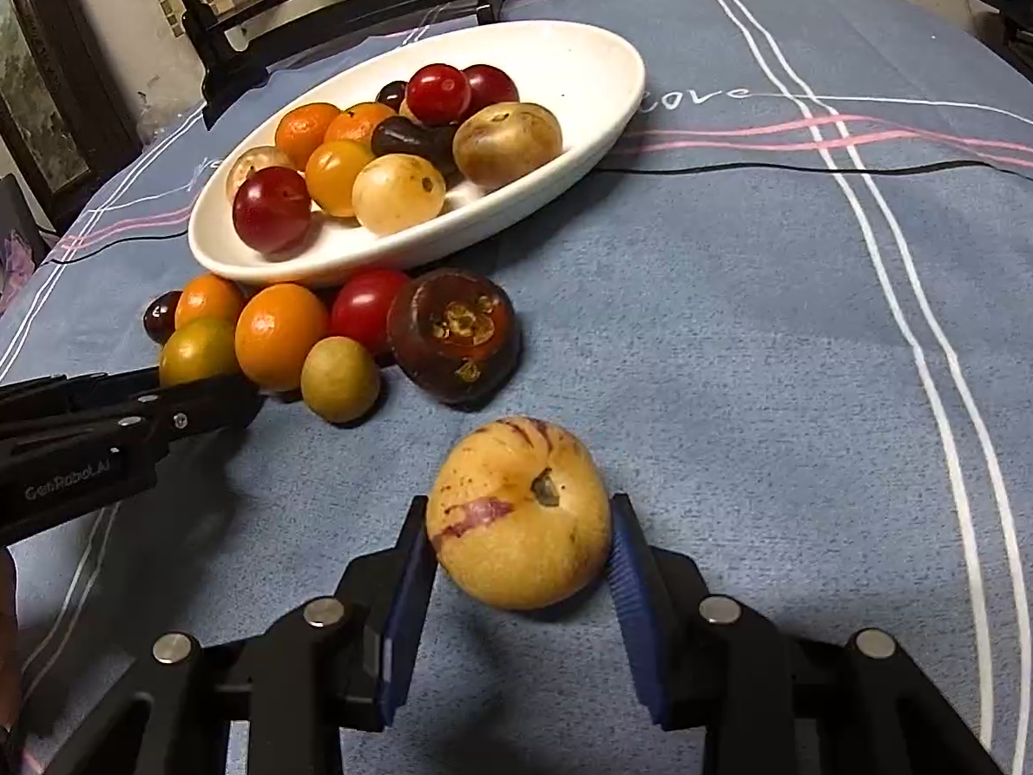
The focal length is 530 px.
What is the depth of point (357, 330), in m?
0.172
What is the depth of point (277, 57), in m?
0.497
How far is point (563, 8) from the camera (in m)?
0.395
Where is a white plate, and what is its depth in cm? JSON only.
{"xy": [586, 73], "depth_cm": 26.3}
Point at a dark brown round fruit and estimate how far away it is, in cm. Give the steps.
Location: (451, 324)
Endpoints: (398, 295), (512, 372)
Size in the image = √((512 - 398)² + (372 - 295)²) = 138 px
True size ≈ 4.2 cm
Distance from the camera = focal length · true size / size in the image = 530 · 4.2 / 138 = 16.1 cm
